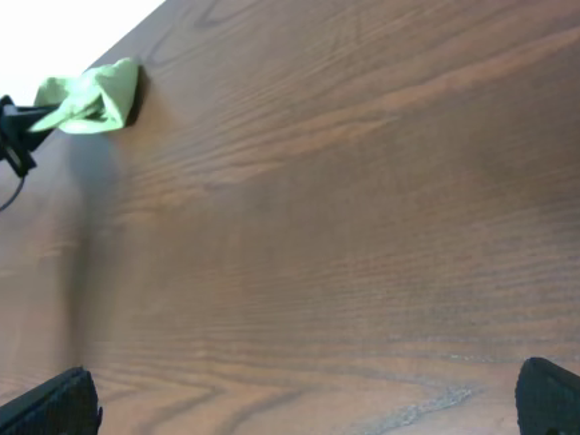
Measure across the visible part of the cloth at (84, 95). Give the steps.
Real size ≈ 7.6 cm
Opposite edges: (84, 72), (84, 132)
Size in pixels = 132 - 72 = 60 px
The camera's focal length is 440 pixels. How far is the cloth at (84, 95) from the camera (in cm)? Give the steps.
Depth = focal length * real size / size in pixels = 440 * 7.6 / 60 = 55.7 cm
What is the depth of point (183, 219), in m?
0.427
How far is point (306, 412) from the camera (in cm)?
28.2
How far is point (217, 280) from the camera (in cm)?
37.2
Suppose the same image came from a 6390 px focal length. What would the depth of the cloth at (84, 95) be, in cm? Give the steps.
Depth = focal length * real size / size in pixels = 6390 * 7.6 / 60 = 809.4 cm
